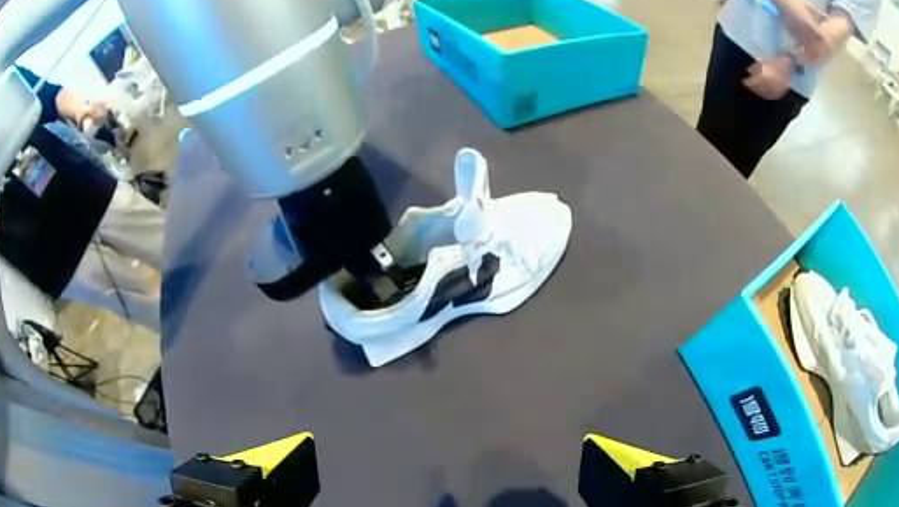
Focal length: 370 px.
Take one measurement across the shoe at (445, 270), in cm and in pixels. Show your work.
Real span ≈ 24.8 cm
Opposite edges: (363, 349), (527, 193)
Apparent span = √((527 - 363)² + (349 - 193)²) = 226 px
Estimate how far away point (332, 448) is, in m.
0.37
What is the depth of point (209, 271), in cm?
49.7
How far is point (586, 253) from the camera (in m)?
0.42
